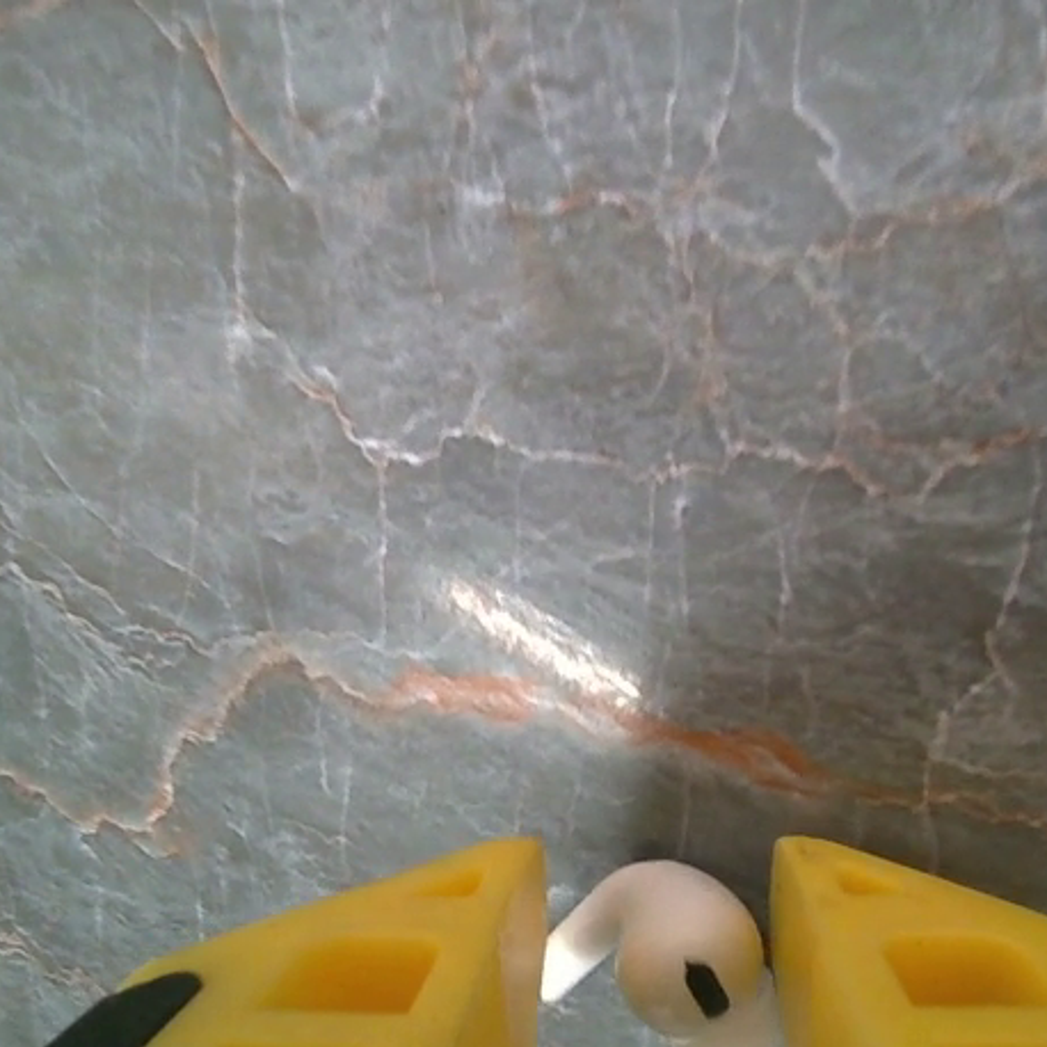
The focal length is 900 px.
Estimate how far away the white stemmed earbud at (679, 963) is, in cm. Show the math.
Real size ~ 1.6 cm
Edges: (648, 1027), (719, 881)
Size in pixels = sqrt((719 - 648)**2 + (1027 - 881)**2) = 162 px
Depth = focal length * real size / size in pixels = 900 * 1.6 / 162 = 8.9 cm
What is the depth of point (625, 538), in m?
0.096
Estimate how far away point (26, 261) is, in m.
0.127
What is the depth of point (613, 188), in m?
0.090
